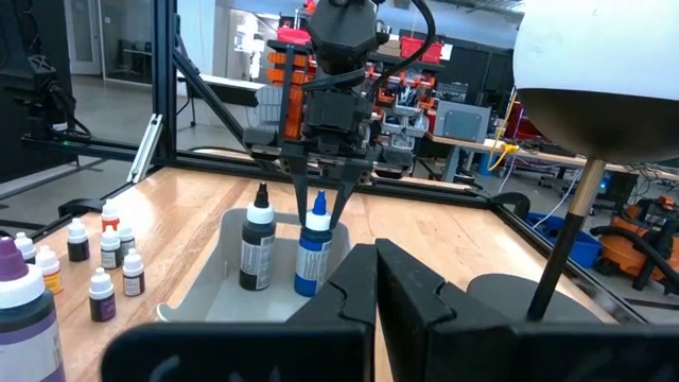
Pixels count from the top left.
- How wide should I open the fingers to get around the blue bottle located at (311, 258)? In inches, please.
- 1.3 inches
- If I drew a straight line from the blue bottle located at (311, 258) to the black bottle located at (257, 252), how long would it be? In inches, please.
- 2.2 inches
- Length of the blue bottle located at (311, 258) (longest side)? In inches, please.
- 4.6 inches
